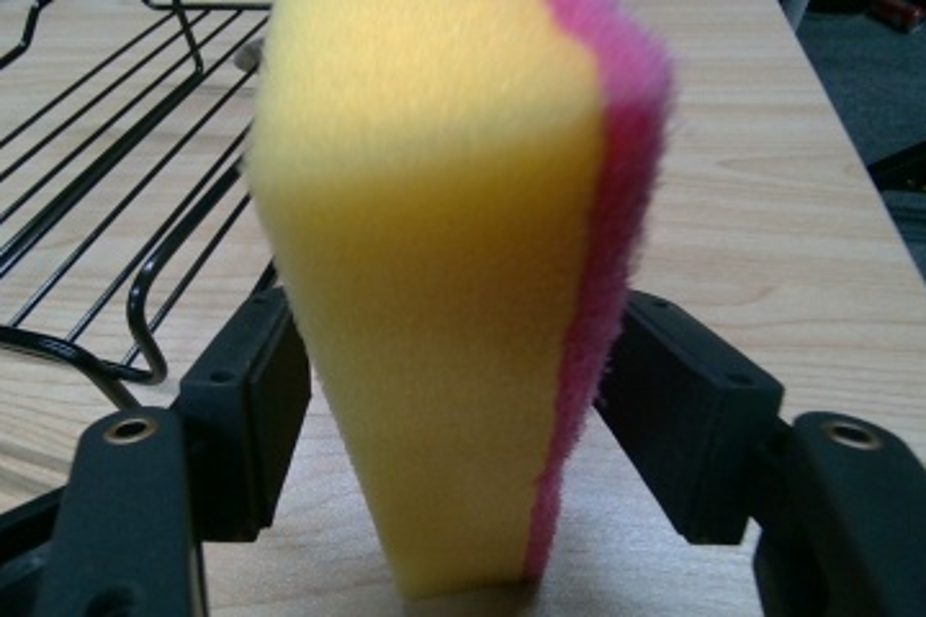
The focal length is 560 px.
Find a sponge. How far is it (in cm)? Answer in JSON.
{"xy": [443, 242], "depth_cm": 4.4}
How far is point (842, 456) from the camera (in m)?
0.06
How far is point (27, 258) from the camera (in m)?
0.21
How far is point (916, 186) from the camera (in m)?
1.04
